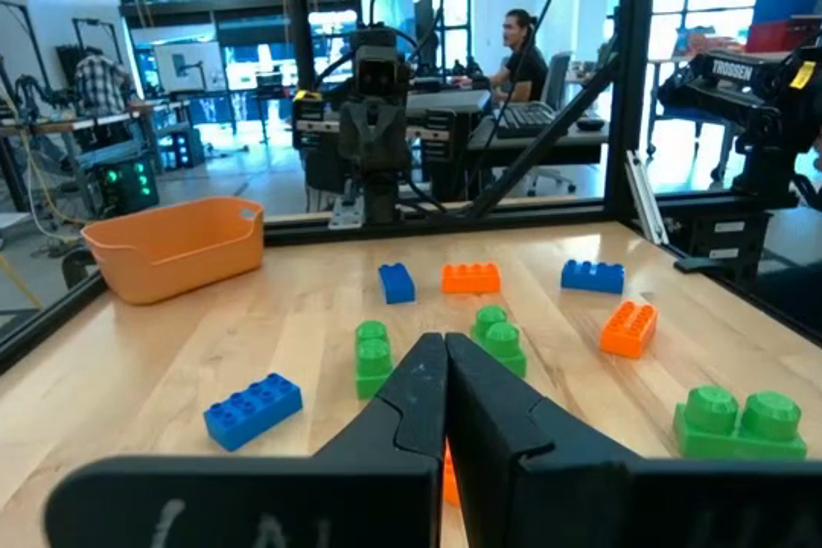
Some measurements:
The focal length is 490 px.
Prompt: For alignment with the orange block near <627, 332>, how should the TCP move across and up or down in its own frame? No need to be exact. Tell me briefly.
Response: The gripper should go 18 cm right and 13 cm down.

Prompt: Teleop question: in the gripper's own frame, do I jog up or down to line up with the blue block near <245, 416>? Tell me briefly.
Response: Move down.

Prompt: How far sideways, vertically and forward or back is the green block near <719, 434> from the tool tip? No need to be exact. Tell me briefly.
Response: Travel 19 cm right, 14 cm down and 15 cm forward.

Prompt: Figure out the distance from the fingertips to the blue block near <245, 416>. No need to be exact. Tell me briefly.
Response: About 27 cm from the blue block near <245, 416>.

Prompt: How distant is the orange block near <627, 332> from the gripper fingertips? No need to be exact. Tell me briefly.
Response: Around 35 cm to the orange block near <627, 332>.

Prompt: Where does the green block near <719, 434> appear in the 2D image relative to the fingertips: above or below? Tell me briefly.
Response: The green block near <719, 434> appears below the fingertips in the 2D image.

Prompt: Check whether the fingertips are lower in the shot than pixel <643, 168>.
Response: Yes.

